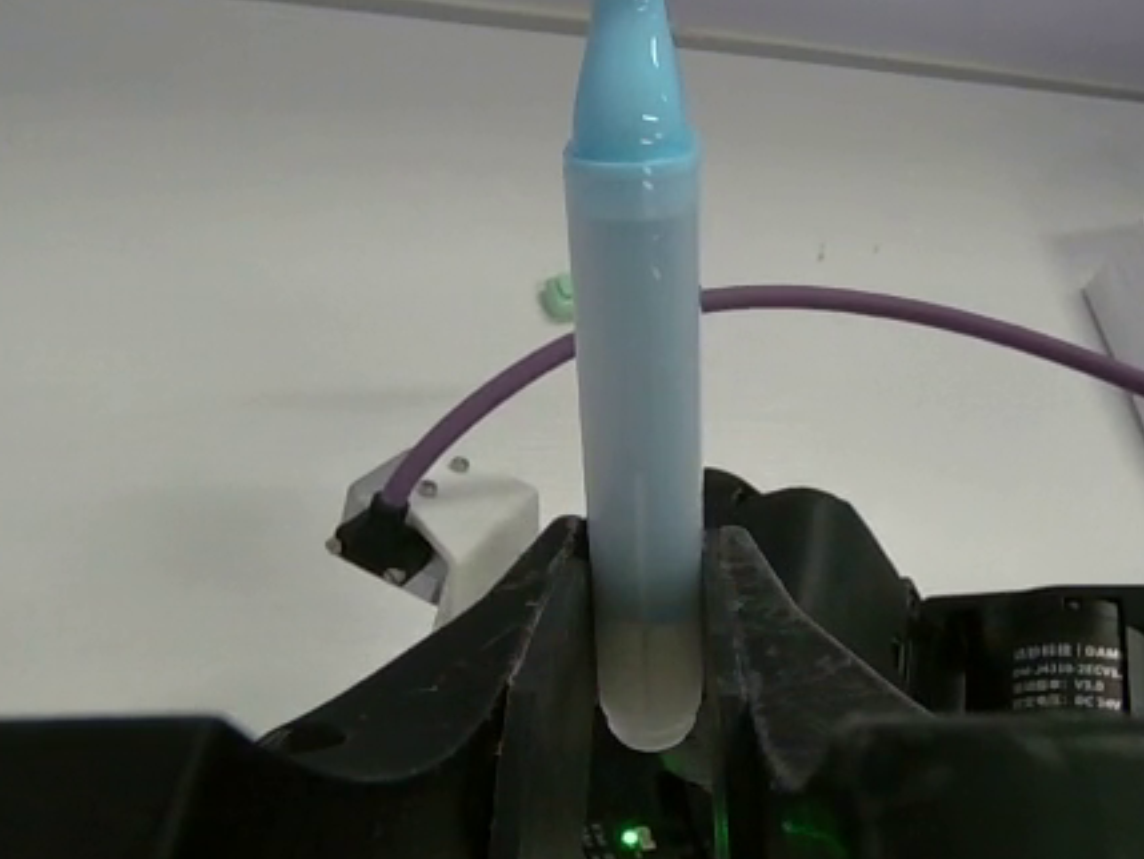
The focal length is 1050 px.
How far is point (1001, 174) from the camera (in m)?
0.765
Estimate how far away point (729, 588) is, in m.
0.114
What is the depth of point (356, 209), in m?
0.554
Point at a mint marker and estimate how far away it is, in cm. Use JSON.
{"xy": [636, 140], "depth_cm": 10.5}
